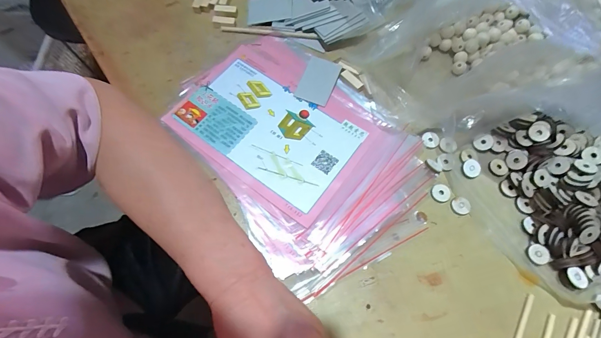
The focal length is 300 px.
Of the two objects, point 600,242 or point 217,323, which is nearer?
point 217,323

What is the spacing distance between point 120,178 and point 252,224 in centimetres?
12.7

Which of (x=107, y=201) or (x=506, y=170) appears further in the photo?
(x=107, y=201)

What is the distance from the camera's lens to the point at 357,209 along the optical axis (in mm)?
299

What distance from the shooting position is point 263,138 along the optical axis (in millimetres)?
336

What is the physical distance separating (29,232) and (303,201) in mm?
241

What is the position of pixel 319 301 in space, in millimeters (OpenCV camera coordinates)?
(18, 122, 277)

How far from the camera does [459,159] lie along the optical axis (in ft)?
1.085

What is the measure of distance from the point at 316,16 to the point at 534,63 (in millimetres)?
261

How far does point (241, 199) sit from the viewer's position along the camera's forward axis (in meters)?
0.310

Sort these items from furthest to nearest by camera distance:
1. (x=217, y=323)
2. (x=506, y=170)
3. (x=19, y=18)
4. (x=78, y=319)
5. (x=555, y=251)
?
(x=19, y=18) → (x=506, y=170) → (x=555, y=251) → (x=78, y=319) → (x=217, y=323)

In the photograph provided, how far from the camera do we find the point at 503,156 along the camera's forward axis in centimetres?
33.4

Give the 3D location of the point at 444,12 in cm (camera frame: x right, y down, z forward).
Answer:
(16.9, -18.4, 35.3)

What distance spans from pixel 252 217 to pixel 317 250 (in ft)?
0.238

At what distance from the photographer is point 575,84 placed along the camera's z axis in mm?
344

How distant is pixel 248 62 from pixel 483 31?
0.296 m

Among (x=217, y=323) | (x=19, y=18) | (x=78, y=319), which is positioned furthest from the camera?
(x=19, y=18)

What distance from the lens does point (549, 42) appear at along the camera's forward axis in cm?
33.7

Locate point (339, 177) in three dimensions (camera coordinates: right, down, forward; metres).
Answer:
(0.040, 0.009, 0.316)

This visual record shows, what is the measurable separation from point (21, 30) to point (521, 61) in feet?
5.015

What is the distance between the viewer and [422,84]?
36.9 cm

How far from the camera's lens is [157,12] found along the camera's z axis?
41.8 cm

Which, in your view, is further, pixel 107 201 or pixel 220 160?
pixel 107 201
